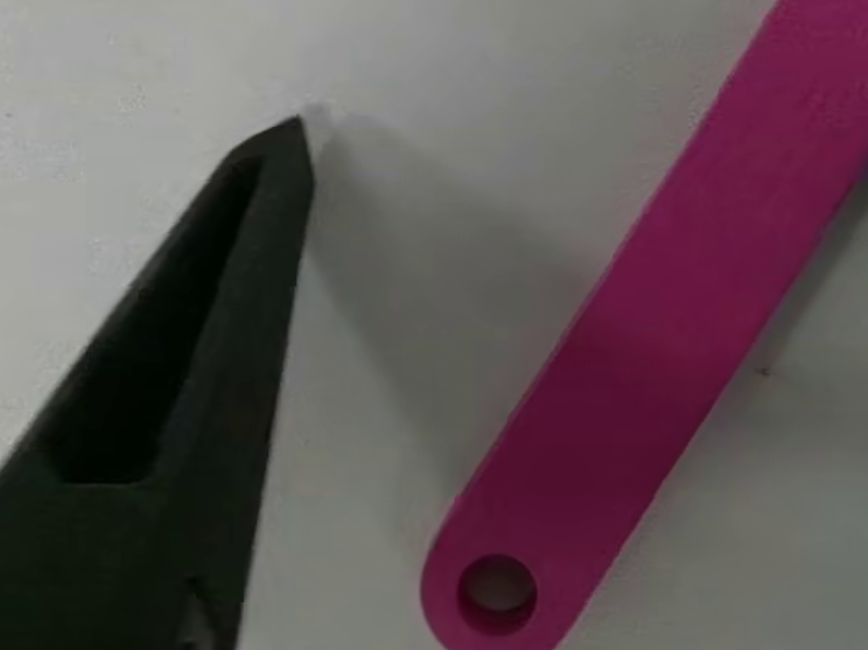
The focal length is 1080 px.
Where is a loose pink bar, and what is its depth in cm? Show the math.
Pixel: (763, 171)
Edges: (695, 129), (834, 218)
Span in the image = sqrt((834 - 695)^2 + (218 - 129)^2) = 165 px
Actual span ≈ 1.8 cm
Distance from the camera = focal length * actual span / span in the image = 1080 * 1.8 / 165 = 11.8 cm
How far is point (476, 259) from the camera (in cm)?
12.6
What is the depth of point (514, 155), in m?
0.127
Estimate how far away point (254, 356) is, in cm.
10.2
